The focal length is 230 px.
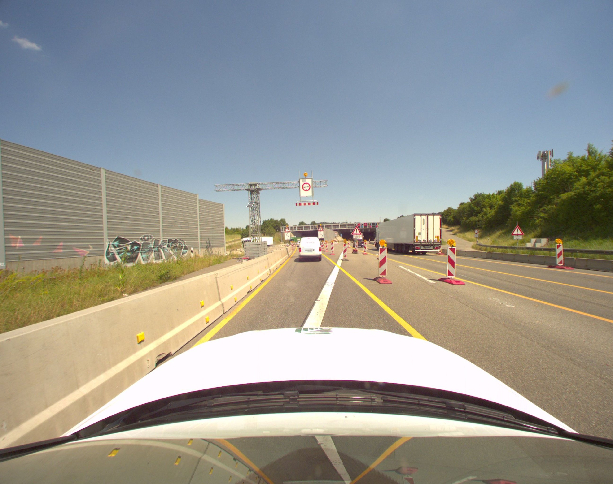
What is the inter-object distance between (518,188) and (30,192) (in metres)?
68.5

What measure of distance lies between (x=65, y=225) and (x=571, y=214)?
42.6m

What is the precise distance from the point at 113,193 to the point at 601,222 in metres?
40.1

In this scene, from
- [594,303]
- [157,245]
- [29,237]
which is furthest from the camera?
[157,245]

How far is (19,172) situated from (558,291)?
67.3ft

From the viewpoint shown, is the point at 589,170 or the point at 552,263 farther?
the point at 589,170

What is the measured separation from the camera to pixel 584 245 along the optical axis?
1892cm

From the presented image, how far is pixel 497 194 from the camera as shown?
6709cm

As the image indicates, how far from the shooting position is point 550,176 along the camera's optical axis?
30.7 meters

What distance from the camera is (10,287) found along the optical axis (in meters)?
6.62

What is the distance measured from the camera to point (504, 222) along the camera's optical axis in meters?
55.0

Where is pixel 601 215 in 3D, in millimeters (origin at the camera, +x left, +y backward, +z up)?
(-27016, -21294, 2302)

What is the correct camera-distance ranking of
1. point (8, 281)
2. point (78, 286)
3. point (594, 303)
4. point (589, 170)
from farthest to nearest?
point (589, 170) → point (8, 281) → point (78, 286) → point (594, 303)

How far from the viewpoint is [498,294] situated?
634 centimetres

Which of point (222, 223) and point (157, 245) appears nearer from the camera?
point (157, 245)

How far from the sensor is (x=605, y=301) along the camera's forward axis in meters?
5.60

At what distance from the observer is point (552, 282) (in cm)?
812

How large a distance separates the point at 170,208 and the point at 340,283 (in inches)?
645

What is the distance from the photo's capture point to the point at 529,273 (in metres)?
10.3

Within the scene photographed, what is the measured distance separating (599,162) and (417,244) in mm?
26007

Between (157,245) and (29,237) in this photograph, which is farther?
(157,245)

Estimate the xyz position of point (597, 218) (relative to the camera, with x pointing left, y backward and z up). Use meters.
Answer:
(-27.71, -22.19, 2.14)

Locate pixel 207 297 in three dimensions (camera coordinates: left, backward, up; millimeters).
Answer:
(2032, -4502, -1105)
